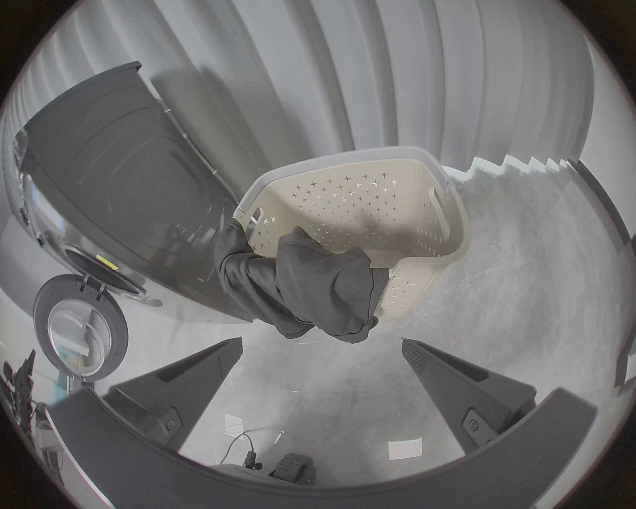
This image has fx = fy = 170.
Of the point at [328, 364] and the point at [317, 260], nearest the camera position is the point at [317, 260].
Measured in 3D, the distance from the point at [328, 364] to the point at [345, 232] is 0.395 m.
The depth of the point at [345, 232] is 0.532 m.
The real-world distance between the point at [463, 305] and the point at [214, 199] is approximately 0.817 m.
